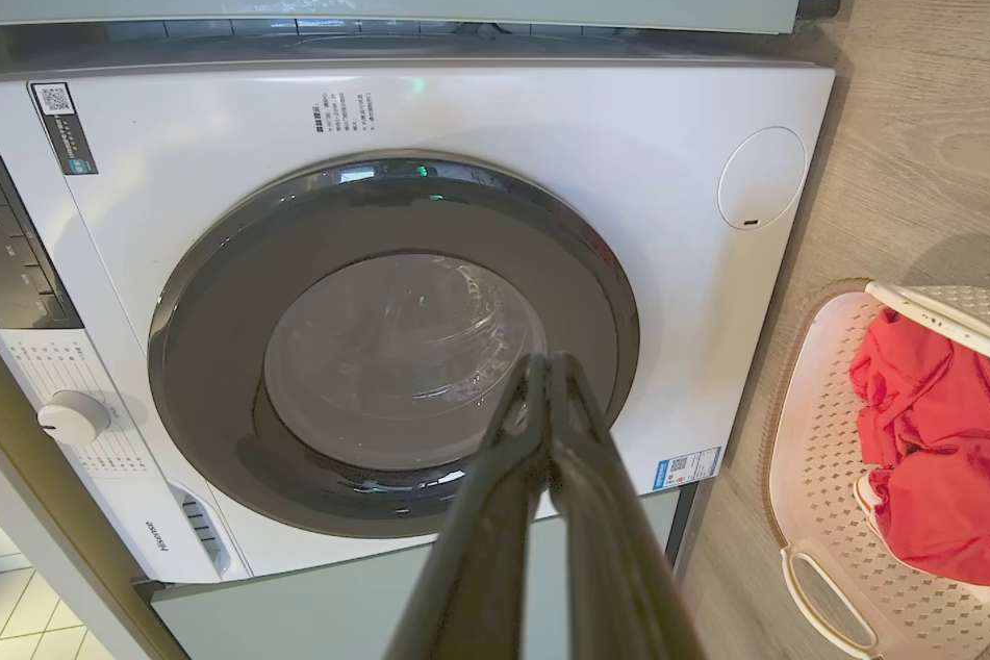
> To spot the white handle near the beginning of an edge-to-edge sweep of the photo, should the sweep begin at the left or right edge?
right
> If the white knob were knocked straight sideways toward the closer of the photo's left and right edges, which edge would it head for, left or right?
left
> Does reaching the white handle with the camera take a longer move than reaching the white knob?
no
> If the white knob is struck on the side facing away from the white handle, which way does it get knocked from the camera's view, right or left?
right
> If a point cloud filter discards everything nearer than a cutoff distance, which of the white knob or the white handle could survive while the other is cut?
the white knob
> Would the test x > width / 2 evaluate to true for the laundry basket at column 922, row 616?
yes
